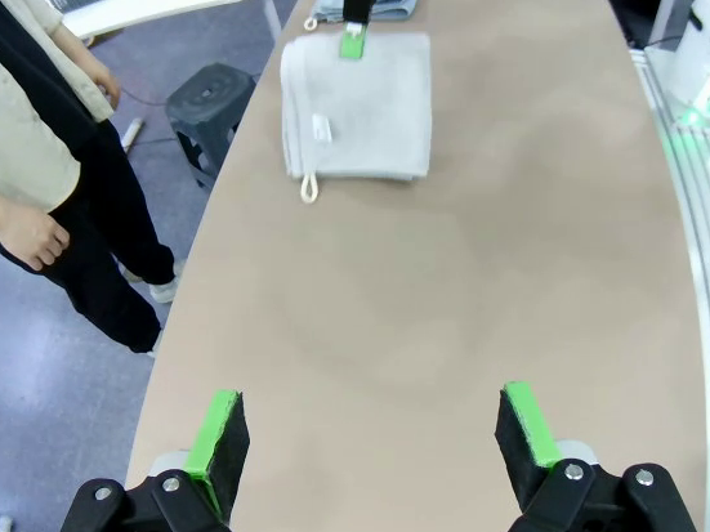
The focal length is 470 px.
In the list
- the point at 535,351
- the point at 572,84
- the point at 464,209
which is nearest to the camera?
the point at 535,351

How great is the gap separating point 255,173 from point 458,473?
0.435 meters

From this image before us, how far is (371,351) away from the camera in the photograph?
459 millimetres

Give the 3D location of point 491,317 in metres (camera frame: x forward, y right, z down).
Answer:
(0.455, 0.137, 0.052)

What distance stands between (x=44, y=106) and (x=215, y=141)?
2.495 ft

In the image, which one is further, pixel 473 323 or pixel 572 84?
pixel 572 84

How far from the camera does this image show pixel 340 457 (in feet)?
1.355

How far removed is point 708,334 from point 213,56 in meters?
2.475

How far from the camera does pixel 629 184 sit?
502 mm

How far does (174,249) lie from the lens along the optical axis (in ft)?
5.555

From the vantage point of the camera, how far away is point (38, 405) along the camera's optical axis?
57.89 inches

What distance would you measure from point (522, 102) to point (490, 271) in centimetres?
27.0

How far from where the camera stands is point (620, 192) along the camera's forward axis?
498 mm

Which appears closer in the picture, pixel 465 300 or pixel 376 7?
pixel 465 300

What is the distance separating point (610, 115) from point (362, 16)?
37.7cm

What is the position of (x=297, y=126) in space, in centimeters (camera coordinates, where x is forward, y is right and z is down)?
(52.9, -6.8, -16.2)

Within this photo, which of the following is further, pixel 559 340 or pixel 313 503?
pixel 559 340

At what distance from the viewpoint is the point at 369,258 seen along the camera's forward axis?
1.673ft

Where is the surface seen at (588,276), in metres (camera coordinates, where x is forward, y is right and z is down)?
(0.457, 0.248, 0.010)

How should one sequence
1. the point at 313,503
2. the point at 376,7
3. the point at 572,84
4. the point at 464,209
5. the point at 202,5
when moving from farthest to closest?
the point at 202,5, the point at 376,7, the point at 572,84, the point at 464,209, the point at 313,503

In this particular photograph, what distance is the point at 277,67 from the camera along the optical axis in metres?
0.707

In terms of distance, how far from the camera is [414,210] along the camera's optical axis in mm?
530

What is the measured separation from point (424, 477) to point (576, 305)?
0.757 ft
